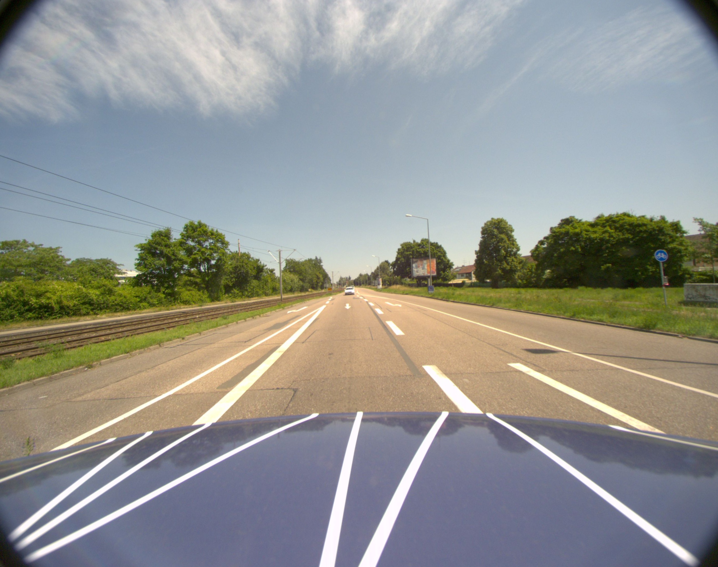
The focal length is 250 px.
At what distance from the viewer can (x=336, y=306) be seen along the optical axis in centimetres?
2058

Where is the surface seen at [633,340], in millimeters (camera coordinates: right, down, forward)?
(7628, 1524, 7052)

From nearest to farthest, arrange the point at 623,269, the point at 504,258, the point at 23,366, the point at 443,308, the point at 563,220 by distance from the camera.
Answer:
the point at 23,366, the point at 443,308, the point at 623,269, the point at 563,220, the point at 504,258

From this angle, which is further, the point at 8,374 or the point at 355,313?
the point at 355,313

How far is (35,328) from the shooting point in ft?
53.6

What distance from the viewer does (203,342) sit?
8985 mm

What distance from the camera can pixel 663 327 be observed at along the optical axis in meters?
7.76

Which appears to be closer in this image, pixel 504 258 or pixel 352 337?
pixel 352 337

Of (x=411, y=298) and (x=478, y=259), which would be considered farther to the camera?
(x=478, y=259)

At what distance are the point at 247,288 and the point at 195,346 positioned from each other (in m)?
41.6

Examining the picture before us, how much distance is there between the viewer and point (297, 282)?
78.0m

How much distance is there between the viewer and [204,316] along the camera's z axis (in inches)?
757

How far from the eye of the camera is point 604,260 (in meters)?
32.3

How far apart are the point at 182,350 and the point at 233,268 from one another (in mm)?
39313

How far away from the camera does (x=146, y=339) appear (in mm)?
9742

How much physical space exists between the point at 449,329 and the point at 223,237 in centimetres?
3737

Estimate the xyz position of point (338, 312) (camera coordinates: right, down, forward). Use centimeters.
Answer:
(-140, 168, 1636)

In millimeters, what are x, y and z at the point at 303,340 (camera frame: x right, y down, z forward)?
(-1869, 1755, 8233)

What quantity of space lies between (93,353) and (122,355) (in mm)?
1539

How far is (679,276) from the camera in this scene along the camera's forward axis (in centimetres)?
3261

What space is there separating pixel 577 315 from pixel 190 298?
3720 centimetres

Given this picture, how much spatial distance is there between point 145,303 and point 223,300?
13750 mm

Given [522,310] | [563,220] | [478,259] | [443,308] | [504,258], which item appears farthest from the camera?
[478,259]
